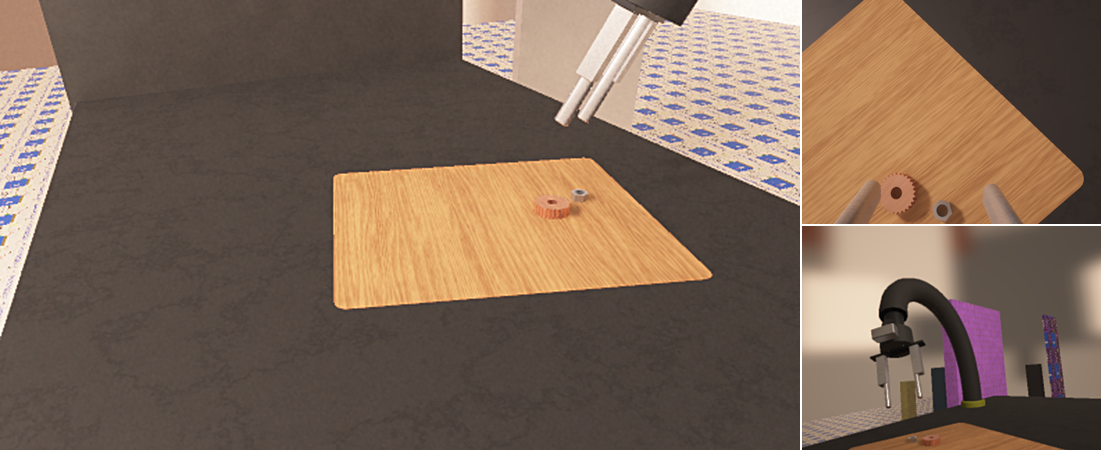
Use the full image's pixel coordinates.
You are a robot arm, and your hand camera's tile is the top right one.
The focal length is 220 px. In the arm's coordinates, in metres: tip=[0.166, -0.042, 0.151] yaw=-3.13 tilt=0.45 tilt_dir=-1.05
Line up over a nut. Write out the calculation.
Nut: at (937, 212)
Spot straight below the gripper: (952, 188)
Gap right in the image ≈ -0.012 m
Gap up in the image ≈ -0.022 m
Image right, in the arm's axes = (cos(yaw), sin(yaw)) = (cos(-3.13), sin(-3.13)) = (-1.000, -0.012)
Image up, in the arm's axes = (-sin(yaw), cos(yaw)) = (0.012, -1.000)
Move = gap right × image right + gap up × image up = -0.012 × (-1.000, -0.012) + (-0.022) × (0.012, -1.000) = (0.012, 0.022) m
Target = tip + move = (0.166, -0.042) + (0.012, 0.022) = (0.178, -0.020) m
Length of the move = √(0.012² + 0.022²) = 0.025 m
Lined up before the move (within 0.02 m)? 0.025 ≥ 0.02, so no
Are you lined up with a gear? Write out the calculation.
Gear: at (891, 195)
Spot straight below the gripper: (952, 188)
Gap right in the image ≈ -0.057 m
Gap up in the image ≈ -0.008 m
Image right, in the arm's axes = (cos(yaw), sin(yaw)) = (cos(-3.13), sin(-3.13)) = (-1.000, -0.012)
Image up, in the arm's axes = (-sin(yaw), cos(yaw)) = (0.012, -1.000)
Move = gap right × image right + gap up × image up = -0.057 × (-1.000, -0.012) + (-0.008) × (0.012, -1.000) = (0.057, 0.009) m
Target = tip + move = (0.166, -0.042) + (0.057, 0.009) = (0.223, -0.033) m
Length of the move = √(0.057² + 0.009²) = 0.058 m
Lined up (within 0.02 m)? 0.058 ≥ 0.02, so no
